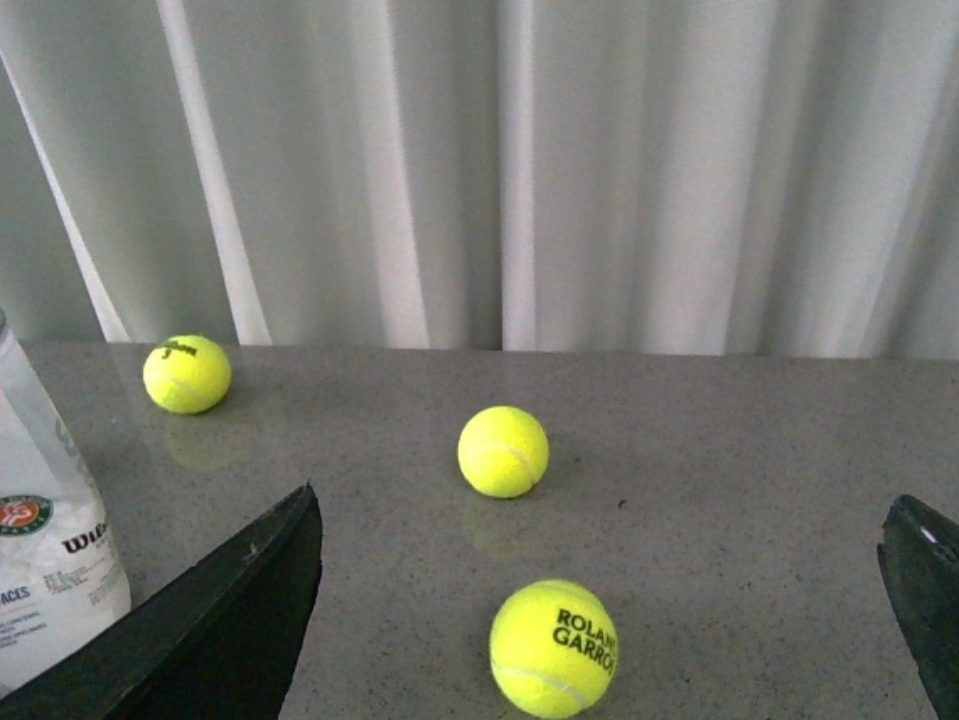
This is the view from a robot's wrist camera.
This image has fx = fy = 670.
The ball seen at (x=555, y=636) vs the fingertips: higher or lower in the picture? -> lower
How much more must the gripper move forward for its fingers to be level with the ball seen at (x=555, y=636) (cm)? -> 14.5
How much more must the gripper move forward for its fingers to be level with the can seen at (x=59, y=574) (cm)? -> 16.1
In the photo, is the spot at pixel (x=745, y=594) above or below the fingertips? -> below
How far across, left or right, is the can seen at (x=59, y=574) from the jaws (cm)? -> left by 25.1
